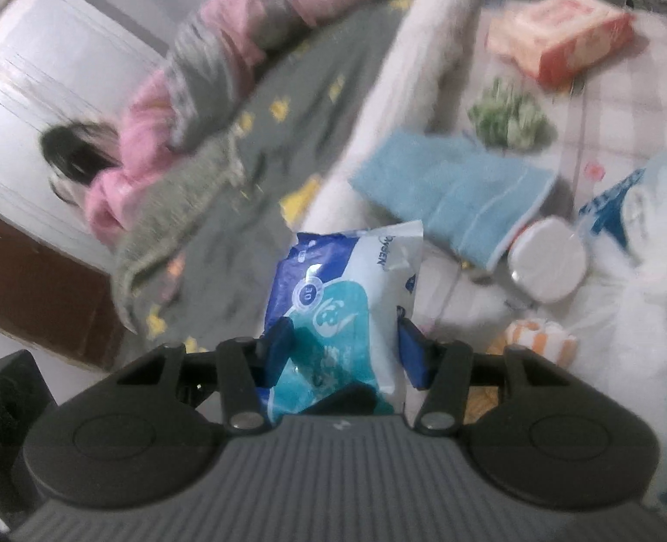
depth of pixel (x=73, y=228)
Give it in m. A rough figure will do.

1.86 metres.

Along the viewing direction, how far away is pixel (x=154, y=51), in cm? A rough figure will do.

188 centimetres.

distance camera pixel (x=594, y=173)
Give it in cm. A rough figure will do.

21 centimetres.

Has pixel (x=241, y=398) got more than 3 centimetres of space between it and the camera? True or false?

True.

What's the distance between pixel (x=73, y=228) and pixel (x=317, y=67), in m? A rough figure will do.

2.35 metres.

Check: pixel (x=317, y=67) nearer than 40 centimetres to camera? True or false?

False.

